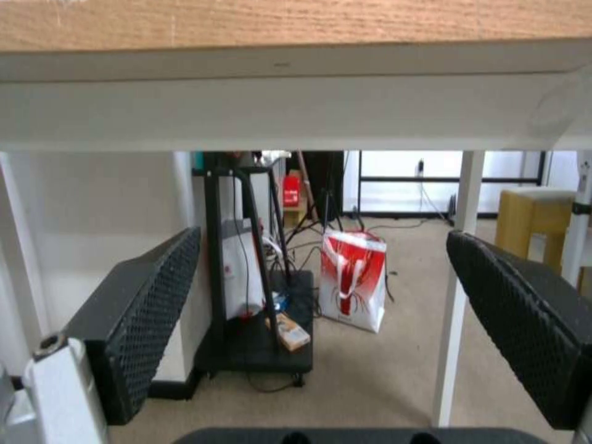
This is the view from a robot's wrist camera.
Depth of the point at [474, 166] from the viewer?
=> 71.4cm
Depth of the point at [470, 253] from the viewer?
=> 10.8cm
Depth of the point at [402, 213] from the viewer?
=> 304.9cm
Depth of the point at [110, 174] from the viewer?
=> 90.4cm
Depth of the point at [165, 231] from the viewer?
=> 92.8cm
Depth of the point at [97, 318] from the viewer?
=> 7.0cm
How far away does the point at [209, 134] sit from the point where this was shot?
=> 27.3cm
